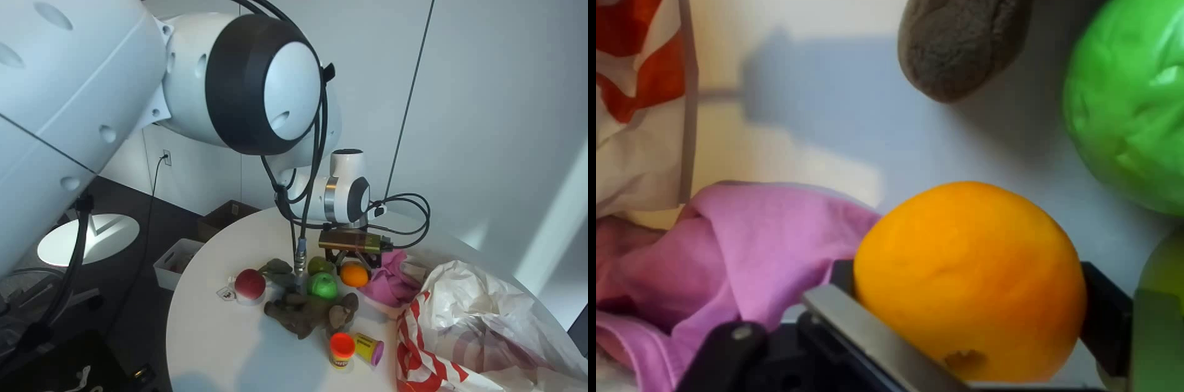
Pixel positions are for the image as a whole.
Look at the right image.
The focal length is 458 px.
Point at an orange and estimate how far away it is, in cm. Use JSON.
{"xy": [972, 259], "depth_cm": 12.1}
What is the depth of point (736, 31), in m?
0.198
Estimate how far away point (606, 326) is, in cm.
19.0
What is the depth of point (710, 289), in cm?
19.1
